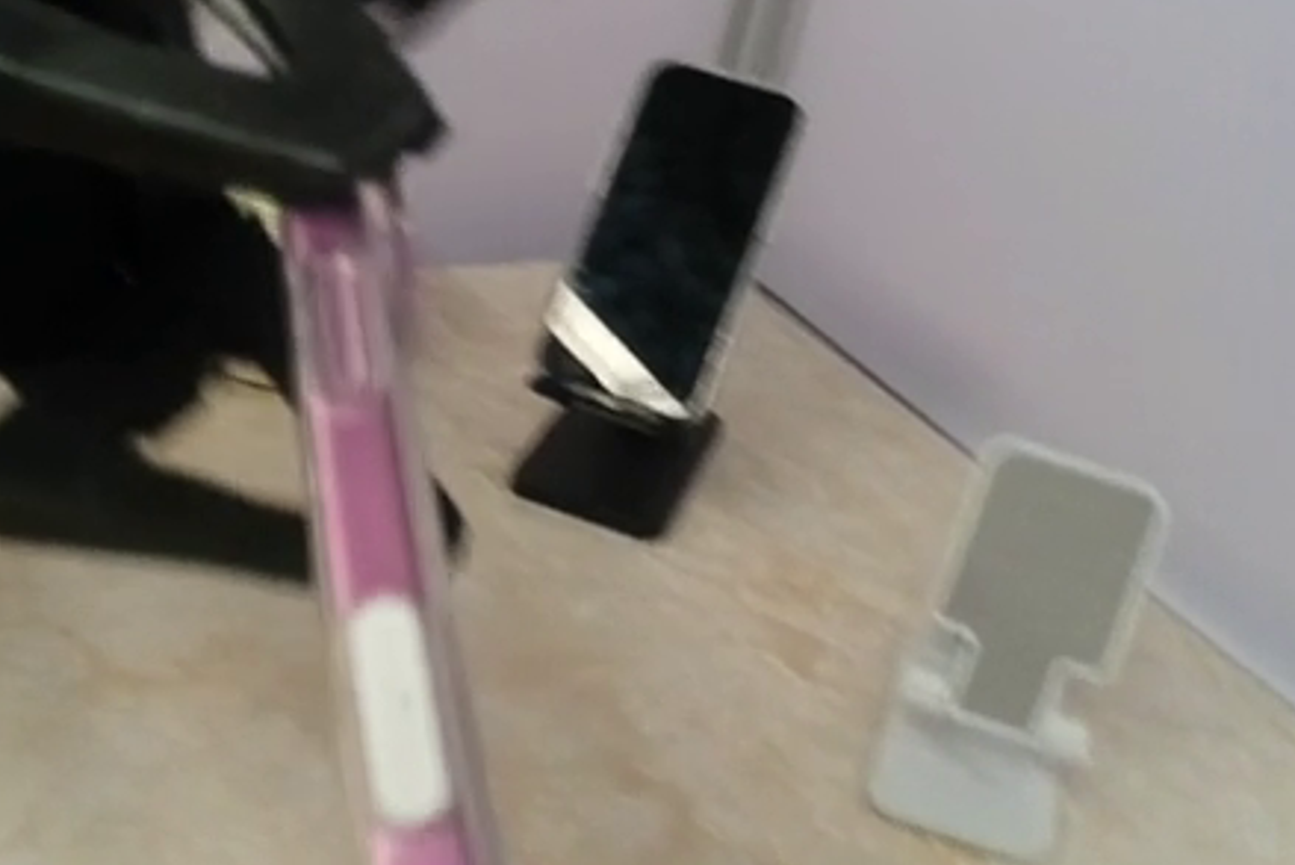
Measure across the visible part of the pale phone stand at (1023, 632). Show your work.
Real size ≈ 13.2 cm
Endpoints: (953, 837), (1081, 466)
Size in pixels = √((1081 − 953)² + (837 − 466)²) = 392 px
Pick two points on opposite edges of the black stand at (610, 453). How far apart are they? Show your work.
Real size ≈ 6.7 cm
Endpoints: (546, 429), (689, 483)
Size in pixels = √((689 − 546)² + (483 − 429)²) = 153 px
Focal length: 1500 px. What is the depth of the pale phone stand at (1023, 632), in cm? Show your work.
Distance = focal length × real size ÷ size in pixels = 1500 × 13.2 ÷ 392 = 50.5 cm
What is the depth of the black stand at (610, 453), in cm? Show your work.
Distance = focal length × real size ÷ size in pixels = 1500 × 6.7 ÷ 153 = 65.7 cm
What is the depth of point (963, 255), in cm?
78.4
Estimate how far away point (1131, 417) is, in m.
0.692
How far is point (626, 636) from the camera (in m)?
0.550
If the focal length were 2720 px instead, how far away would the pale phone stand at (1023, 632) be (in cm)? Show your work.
Distance = focal length × real size ÷ size in pixels = 2720 × 13.2 ÷ 392 = 91.6 cm
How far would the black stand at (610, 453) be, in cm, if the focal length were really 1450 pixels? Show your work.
Distance = focal length × real size ÷ size in pixels = 1450 × 6.7 ÷ 153 = 63.5 cm
